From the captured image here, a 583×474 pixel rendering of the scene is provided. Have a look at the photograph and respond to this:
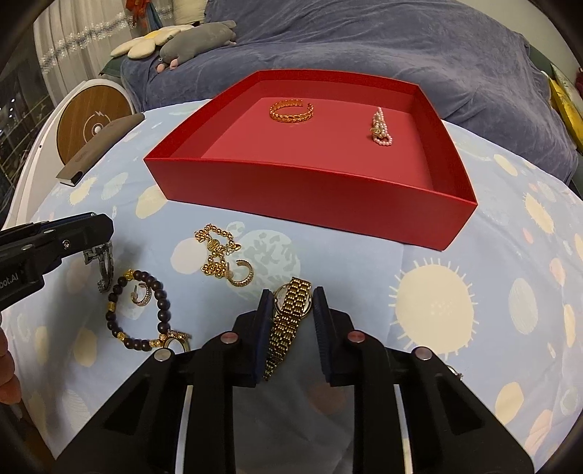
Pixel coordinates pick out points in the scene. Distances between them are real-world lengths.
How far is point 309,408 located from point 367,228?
4.48 inches

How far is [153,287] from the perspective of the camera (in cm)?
13.3

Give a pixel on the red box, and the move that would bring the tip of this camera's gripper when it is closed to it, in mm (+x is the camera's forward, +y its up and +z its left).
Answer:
(309, 190), offset (0, 64, -10)

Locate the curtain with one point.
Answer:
(80, 40)

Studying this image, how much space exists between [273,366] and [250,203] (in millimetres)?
108

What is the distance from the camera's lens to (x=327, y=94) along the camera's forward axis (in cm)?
27.8

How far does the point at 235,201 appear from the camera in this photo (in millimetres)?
159

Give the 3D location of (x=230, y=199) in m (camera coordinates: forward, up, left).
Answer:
(0.158, 0.027, 0.044)

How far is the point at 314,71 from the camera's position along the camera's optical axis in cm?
25.4

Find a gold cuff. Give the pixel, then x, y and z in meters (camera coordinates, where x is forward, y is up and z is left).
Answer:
(291, 111), at (0.267, 0.166, 0.000)

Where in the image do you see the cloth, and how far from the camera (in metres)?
[473,277], 0.120 metres

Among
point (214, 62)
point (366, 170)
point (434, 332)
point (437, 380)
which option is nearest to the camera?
point (437, 380)

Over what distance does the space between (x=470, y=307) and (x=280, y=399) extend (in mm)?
132

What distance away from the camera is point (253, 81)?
27.2 centimetres

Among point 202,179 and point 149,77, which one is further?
point 149,77

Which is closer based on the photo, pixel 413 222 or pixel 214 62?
pixel 413 222

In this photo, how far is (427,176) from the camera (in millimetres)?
178

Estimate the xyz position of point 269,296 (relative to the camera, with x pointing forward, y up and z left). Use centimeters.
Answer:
(11.3, -3.1, 1.1)

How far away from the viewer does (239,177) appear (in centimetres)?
13.6

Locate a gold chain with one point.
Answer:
(216,252)

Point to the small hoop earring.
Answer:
[141,295]

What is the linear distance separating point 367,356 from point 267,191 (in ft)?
0.362

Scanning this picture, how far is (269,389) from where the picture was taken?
9.7 cm
